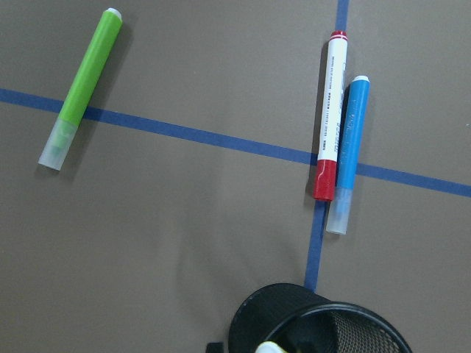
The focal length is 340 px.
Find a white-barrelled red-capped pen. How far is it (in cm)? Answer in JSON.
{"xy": [330, 117], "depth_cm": 27.5}
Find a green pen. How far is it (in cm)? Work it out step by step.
Pixel: (83, 87)
Opposite edges: (72, 84), (92, 93)
Size in the image = √((92 − 72)² + (93 − 84)²) = 22 px
True size ≈ 1.6 cm
Distance = focal length × true size / size in the image = 340 × 1.6 / 22 = 24.7 cm
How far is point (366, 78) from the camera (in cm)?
28.5
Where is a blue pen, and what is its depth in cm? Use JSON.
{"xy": [347, 154], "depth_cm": 27.2}
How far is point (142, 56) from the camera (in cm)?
27.7
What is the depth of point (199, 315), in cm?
25.0
